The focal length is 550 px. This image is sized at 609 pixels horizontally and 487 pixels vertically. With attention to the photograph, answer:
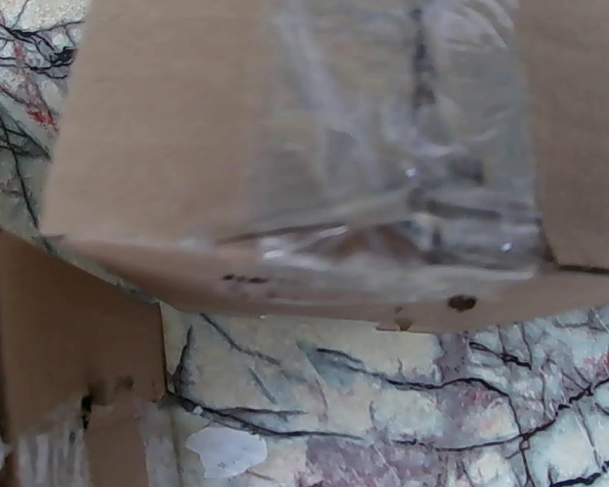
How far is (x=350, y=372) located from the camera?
24.8 centimetres

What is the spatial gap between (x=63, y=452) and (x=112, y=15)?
0.096 m

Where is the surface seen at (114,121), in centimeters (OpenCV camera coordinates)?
(-3.4, -2.2, 9.3)

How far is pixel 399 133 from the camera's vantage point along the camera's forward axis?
0.296 feet

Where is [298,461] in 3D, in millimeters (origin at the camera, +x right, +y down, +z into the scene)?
(-1, 101, 238)

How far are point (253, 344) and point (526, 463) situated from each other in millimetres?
156

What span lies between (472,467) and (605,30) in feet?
0.698

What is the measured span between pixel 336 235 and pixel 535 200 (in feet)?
0.118

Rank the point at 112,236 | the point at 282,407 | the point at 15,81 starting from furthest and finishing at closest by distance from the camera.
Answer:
the point at 15,81
the point at 282,407
the point at 112,236

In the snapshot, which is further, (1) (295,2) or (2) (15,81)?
(2) (15,81)

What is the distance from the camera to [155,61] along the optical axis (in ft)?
0.313

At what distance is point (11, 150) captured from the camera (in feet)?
0.843

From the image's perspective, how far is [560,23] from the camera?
0.098 m

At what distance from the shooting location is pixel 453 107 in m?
0.091

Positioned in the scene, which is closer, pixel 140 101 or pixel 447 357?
pixel 140 101

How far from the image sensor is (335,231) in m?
0.088

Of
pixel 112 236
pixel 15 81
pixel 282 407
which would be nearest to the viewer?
pixel 112 236

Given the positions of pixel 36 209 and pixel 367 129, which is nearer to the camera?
pixel 367 129

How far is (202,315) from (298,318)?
0.146 ft

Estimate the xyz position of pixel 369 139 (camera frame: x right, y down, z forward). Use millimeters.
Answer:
(11, -17, 90)

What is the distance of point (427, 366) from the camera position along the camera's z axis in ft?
0.825

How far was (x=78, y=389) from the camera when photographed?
0.406 ft
